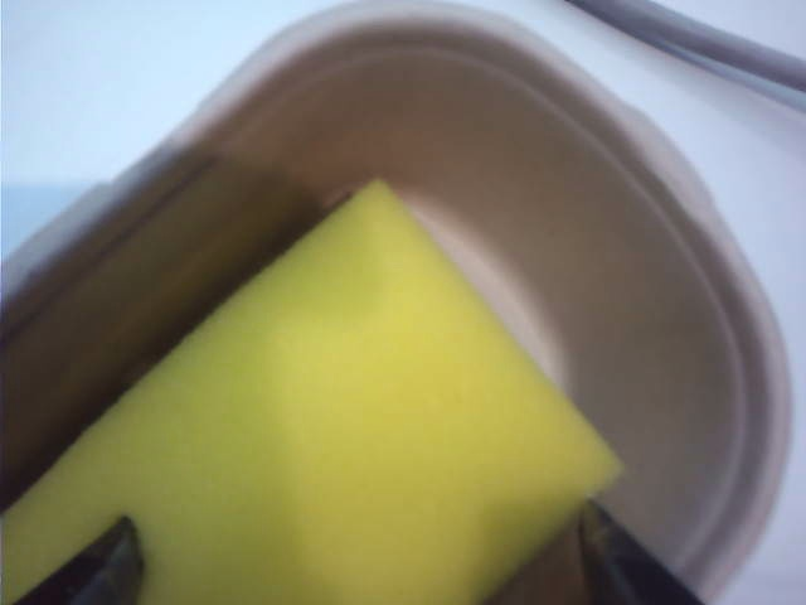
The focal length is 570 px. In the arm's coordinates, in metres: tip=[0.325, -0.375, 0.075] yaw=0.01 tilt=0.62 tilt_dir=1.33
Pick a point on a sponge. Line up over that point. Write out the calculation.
Sponge: pixel (326, 440)
Where the gripper would land: (356, 526)
Offset right in the image ≈ -0.006 m
Offset up in the image ≈ 0.014 m
Image right, in the arm's axes = (cos(yaw), sin(yaw)) = (cos(0.01), sin(0.01)) = (1.000, 0.010)
Image up, in the arm's axes = (-sin(yaw), cos(yaw)) = (-0.010, 1.000)
Move = offset right × image right + offset up × image up = -0.006 × (1.000, 0.010) + 0.014 × (-0.010, 1.000) = (-0.006, 0.014) m
New position = tip + move = (0.325, -0.375) + (-0.006, 0.014) = (0.319, -0.361) m
Length of the move = √((-0.006)² + 0.014²) = 0.015 m
Lined up before moving (within 0.02 m)? 0.015 < 0.02, so yes
